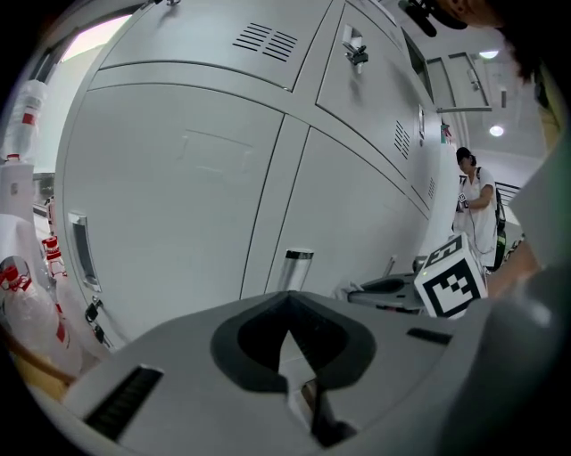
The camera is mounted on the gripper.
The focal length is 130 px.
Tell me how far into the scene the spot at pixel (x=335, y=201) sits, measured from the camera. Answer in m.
0.167 m
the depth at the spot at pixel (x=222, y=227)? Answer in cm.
12.3 cm
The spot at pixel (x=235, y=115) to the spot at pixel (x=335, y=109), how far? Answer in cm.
12.2 cm
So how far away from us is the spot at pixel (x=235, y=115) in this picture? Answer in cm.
10.0 cm
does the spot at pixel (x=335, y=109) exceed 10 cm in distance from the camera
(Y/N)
Y
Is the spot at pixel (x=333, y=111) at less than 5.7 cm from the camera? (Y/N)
N
